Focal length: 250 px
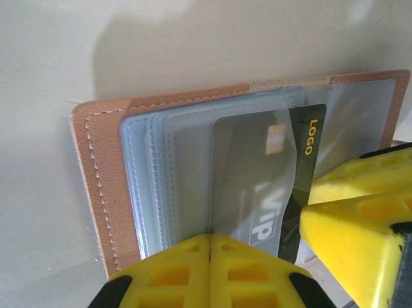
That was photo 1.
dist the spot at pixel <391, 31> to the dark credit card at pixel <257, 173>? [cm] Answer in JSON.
{"estimate_cm": 10.7}

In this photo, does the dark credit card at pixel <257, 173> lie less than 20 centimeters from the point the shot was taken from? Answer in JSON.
{"estimate": true}

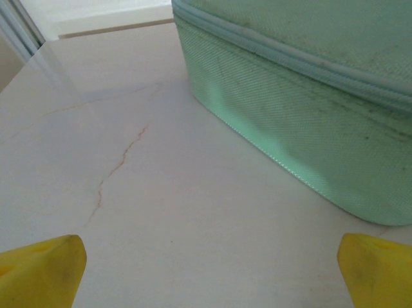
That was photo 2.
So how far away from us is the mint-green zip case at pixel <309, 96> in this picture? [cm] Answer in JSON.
{"estimate_cm": 12.6}

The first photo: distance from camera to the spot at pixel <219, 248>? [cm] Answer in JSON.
{"estimate_cm": 7.8}

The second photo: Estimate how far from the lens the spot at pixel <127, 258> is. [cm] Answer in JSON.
{"estimate_cm": 16.0}

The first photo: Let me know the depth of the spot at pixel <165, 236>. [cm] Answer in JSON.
{"estimate_cm": 8.5}

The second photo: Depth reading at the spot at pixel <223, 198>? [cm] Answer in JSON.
{"estimate_cm": 17.7}

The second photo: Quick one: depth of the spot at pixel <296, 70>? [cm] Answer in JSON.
{"estimate_cm": 12.3}

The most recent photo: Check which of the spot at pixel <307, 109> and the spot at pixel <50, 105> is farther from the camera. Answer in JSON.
{"estimate": "spot at pixel <50, 105>"}

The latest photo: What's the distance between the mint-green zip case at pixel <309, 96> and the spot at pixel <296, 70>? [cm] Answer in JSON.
{"estimate_cm": 1.5}

